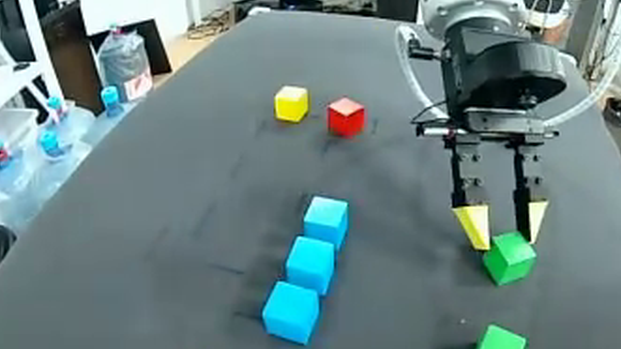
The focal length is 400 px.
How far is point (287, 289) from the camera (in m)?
0.273
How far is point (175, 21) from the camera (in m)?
2.488
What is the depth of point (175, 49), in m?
2.384
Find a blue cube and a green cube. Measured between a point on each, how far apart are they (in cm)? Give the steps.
Blue cube: pixel (293, 306), depth ≈ 26.4 cm
Green cube: pixel (498, 346), depth ≈ 24.5 cm
Offset across the image ≈ 14.1 cm
Depth offset = 26.4 - 24.5 = 1.9 cm
Distance = sqrt(offset across the image^2 + depth offset^2) = sqrt(14.1^2 + 1.9^2) = 14.2 cm
